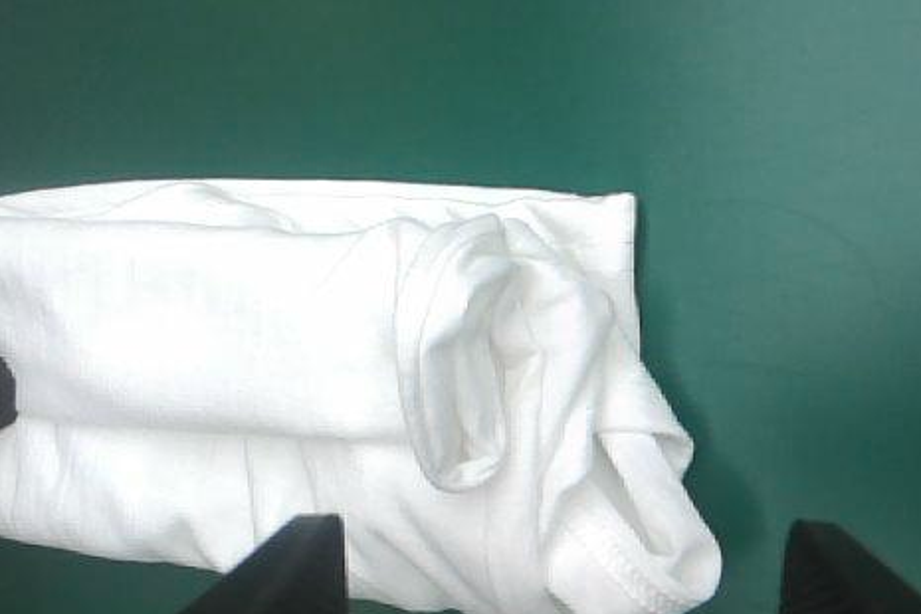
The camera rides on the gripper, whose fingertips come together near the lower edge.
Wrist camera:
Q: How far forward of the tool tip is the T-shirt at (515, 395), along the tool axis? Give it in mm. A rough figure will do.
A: 117 mm
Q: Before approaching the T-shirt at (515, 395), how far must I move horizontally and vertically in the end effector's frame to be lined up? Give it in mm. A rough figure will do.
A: left 11 mm, down 27 mm
